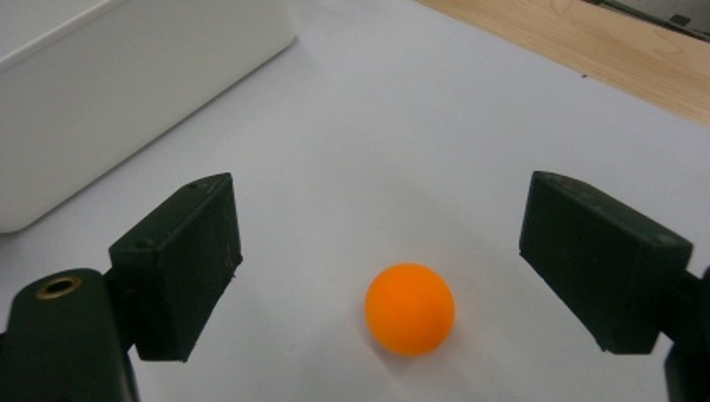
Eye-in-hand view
(1) In this image, is the small orange plastic ball at [411, 309] narrower than 2 cm? Answer yes or no.
Solution: No.
(2) Give the depth of the small orange plastic ball at [411, 309] relative to the camera.
Solution: Roughly 15 cm.
